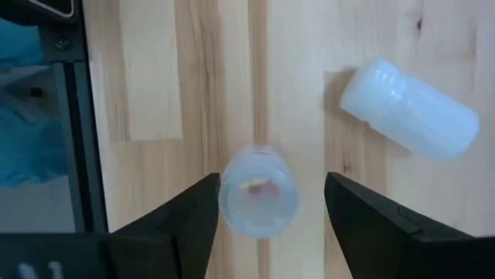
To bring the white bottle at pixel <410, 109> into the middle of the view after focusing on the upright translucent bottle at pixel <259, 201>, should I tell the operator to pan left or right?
Right
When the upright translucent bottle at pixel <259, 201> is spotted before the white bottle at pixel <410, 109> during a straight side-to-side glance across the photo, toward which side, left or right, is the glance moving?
Right
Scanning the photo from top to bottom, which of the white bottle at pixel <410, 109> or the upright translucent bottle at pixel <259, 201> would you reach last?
The upright translucent bottle
